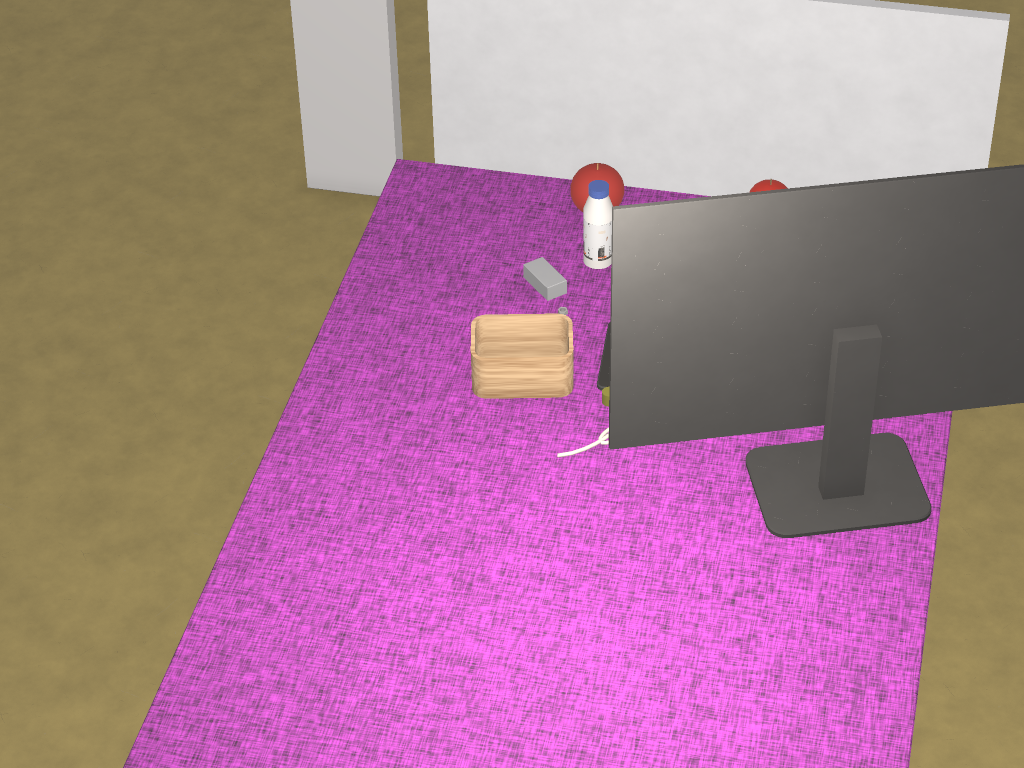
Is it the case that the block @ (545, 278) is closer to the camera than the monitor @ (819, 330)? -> no
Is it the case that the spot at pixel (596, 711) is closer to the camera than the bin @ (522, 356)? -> yes
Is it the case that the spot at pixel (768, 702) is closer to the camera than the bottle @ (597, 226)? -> yes
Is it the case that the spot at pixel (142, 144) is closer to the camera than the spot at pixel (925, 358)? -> no
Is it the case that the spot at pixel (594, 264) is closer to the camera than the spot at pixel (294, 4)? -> yes
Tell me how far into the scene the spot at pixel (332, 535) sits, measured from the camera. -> The picture puts the spot at pixel (332, 535) at a depth of 2.98 m.
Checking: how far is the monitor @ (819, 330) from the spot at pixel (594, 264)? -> Measured in 3D, the distance from the monitor @ (819, 330) to the spot at pixel (594, 264) is 0.61 m.
